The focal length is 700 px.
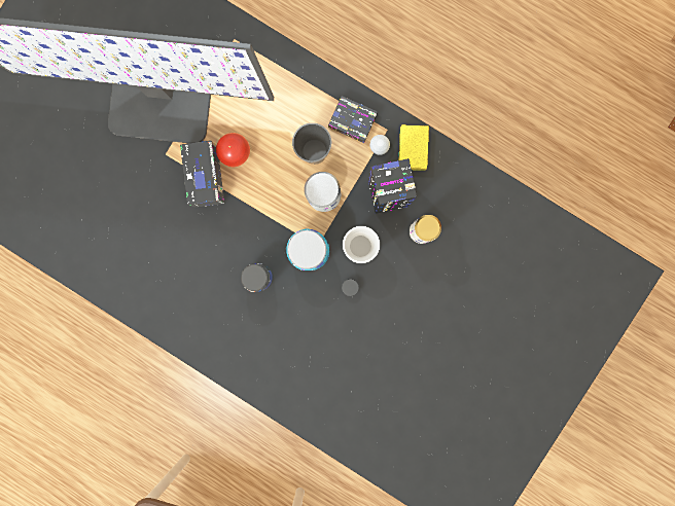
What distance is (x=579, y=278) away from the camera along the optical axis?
1521 mm

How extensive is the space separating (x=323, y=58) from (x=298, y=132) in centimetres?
88.4

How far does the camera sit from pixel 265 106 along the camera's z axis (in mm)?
1541

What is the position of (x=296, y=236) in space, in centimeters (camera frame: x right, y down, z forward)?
(-8.3, -3.5, 142.3)

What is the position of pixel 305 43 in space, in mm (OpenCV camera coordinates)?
(-104, -669, 2243)

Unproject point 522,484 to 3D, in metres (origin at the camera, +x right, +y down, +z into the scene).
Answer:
(0.400, 0.502, 1.513)

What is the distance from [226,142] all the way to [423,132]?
1.370ft

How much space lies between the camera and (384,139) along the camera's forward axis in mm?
1496

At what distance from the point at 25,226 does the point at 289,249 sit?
2.013ft

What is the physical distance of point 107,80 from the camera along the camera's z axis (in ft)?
4.528

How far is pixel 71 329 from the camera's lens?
7.337 feet

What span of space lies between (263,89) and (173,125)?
0.315 metres

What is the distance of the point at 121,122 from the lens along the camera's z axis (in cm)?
153.6

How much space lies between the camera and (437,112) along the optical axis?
7.318 ft

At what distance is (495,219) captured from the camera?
1.527 metres

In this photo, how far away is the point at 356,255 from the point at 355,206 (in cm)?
10.8

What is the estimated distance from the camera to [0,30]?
1.113 metres

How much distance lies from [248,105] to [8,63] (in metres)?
0.483
